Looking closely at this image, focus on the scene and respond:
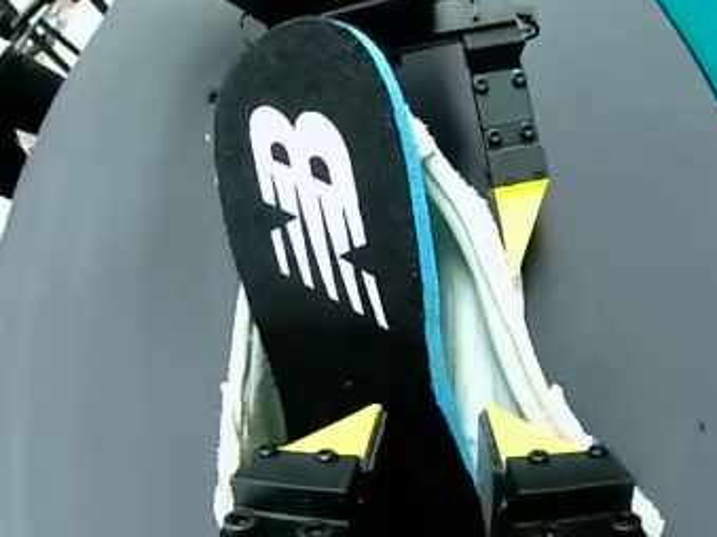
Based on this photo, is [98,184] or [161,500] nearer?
[161,500]

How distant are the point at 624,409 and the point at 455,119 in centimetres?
16.9

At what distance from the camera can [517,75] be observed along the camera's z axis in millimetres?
143

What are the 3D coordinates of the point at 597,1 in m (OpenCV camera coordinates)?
(0.154, -0.182, 0.228)

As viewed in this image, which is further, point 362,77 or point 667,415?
point 667,415

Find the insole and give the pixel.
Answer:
(333, 223)

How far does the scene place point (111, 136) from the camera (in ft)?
1.16

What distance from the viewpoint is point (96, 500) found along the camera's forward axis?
0.23 metres

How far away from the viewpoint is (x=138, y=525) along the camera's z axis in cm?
20.8

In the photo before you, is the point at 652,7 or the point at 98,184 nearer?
the point at 652,7

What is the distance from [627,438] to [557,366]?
0.143 feet

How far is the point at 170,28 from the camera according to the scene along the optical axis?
403 millimetres

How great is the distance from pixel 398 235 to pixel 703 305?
149 mm

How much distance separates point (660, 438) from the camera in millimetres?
140

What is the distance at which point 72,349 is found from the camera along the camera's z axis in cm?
27.3

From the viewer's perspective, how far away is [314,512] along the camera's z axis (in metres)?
0.08

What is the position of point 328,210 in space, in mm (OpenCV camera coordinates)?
(-7, -14, 107)
